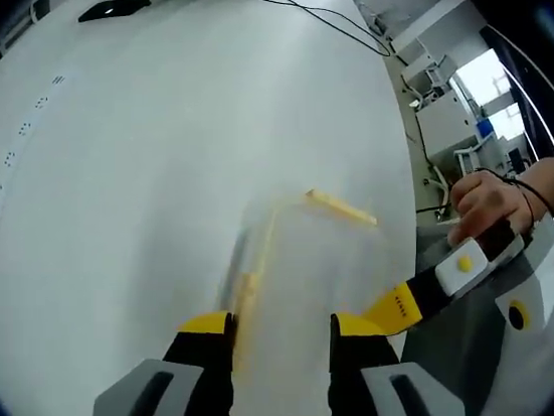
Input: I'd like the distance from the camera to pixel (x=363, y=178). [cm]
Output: 27.2
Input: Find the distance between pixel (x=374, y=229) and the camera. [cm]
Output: 25.7
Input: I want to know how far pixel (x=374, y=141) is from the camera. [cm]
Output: 31.0
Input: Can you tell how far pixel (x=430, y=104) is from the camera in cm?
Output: 209.1
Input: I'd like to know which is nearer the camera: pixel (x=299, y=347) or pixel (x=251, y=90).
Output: pixel (x=299, y=347)
